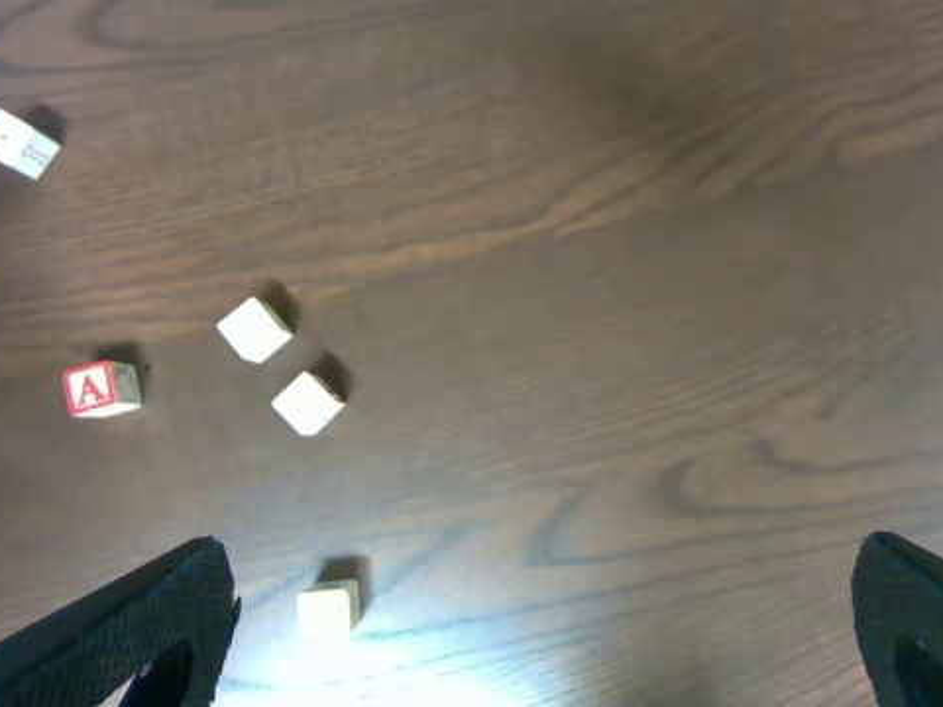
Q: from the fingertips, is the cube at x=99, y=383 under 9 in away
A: Nope
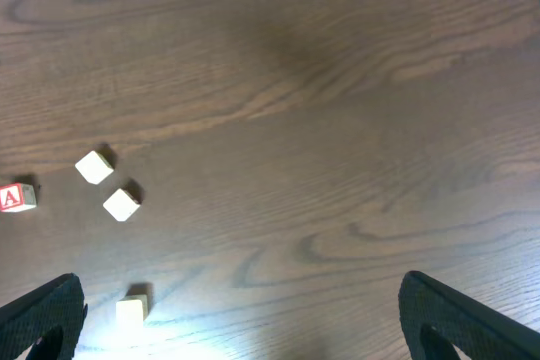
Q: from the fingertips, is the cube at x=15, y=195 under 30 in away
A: Yep
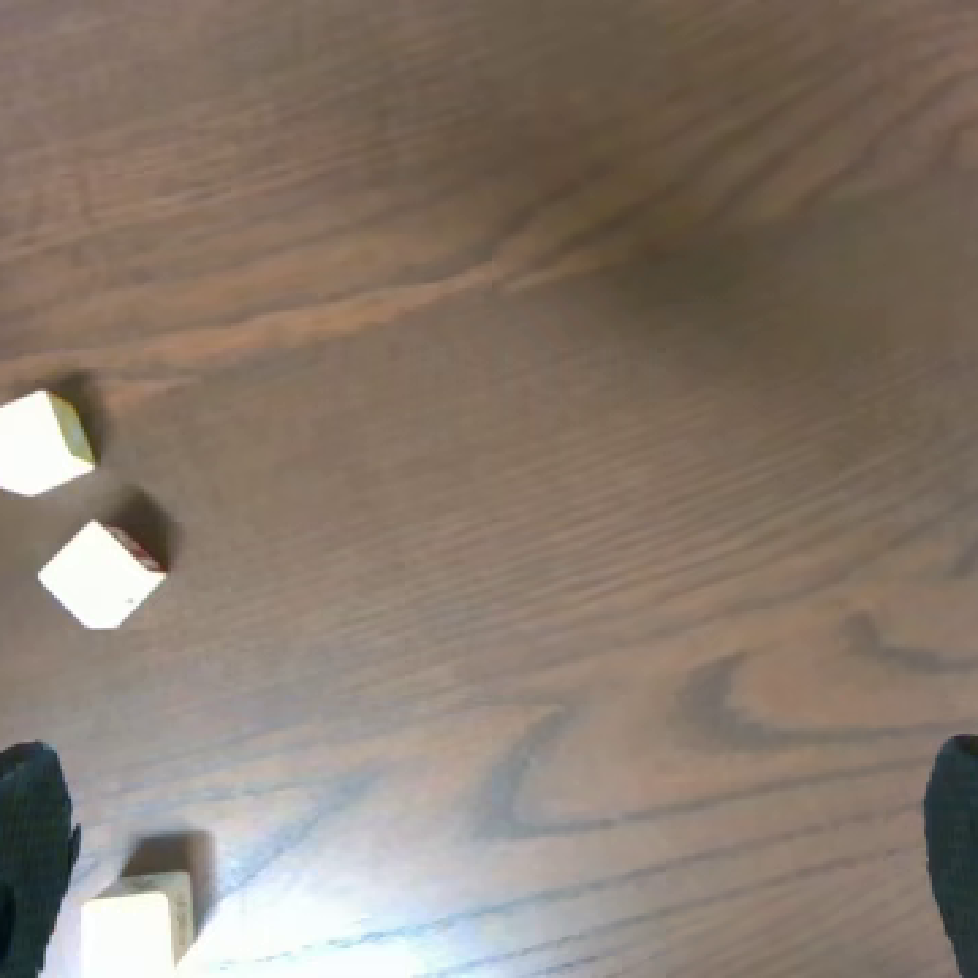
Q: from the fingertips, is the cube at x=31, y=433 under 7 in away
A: Nope
